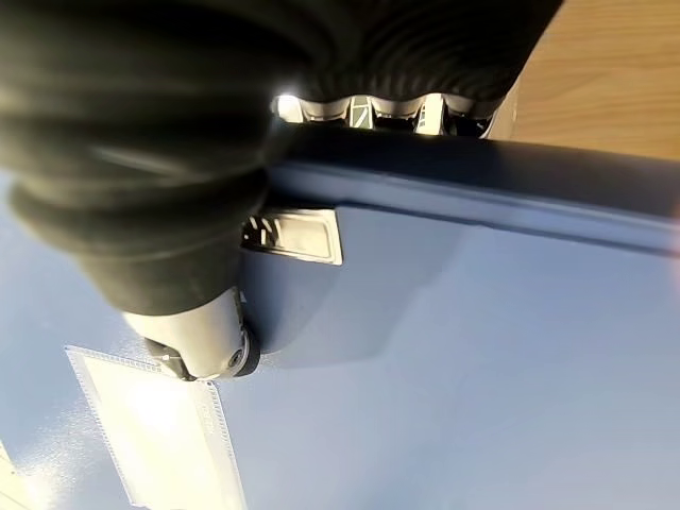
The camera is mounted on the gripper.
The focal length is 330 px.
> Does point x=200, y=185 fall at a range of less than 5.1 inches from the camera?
Yes
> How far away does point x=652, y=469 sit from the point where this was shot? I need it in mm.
Its depth is about 96 millimetres.
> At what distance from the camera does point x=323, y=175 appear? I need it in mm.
80 millimetres, roughly.
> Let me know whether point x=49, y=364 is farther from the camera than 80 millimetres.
Yes
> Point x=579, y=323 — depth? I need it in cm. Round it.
The depth is 9 centimetres.
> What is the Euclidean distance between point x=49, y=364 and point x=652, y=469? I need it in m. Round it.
Looks like 0.21 metres.
